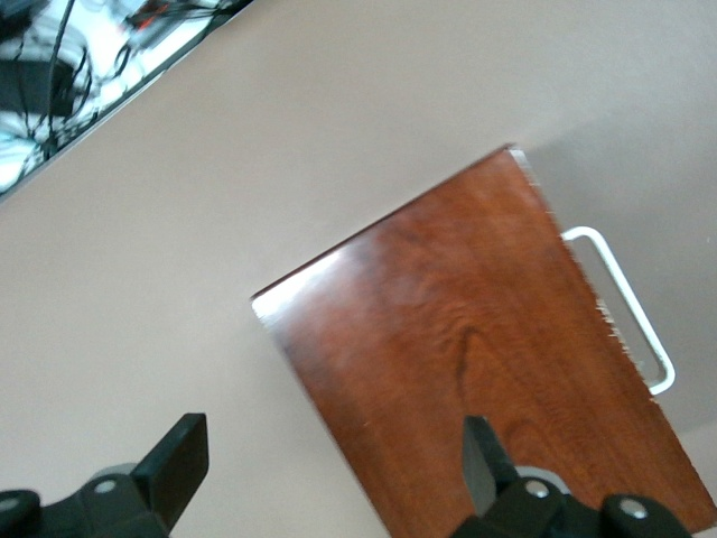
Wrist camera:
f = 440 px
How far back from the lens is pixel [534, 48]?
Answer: Somewhere near 0.501 m.
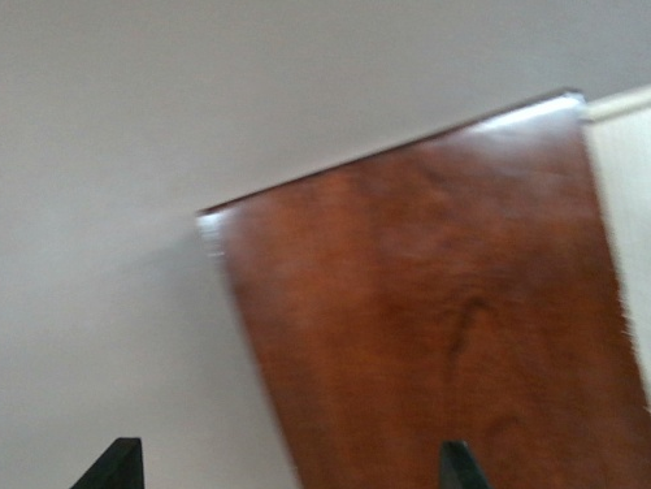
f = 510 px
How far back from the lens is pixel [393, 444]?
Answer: Somewhere near 0.350 m.
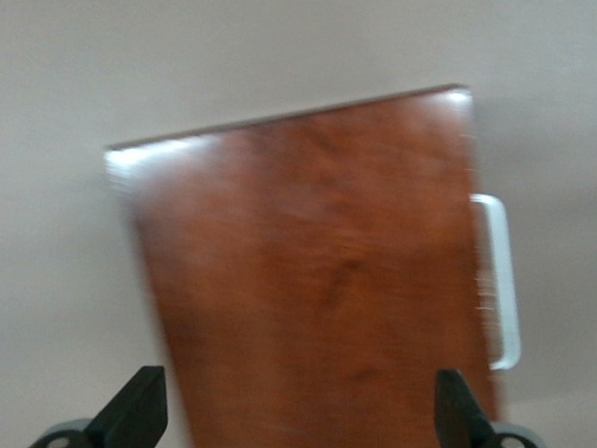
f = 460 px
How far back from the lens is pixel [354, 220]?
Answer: Somewhere near 0.336 m.
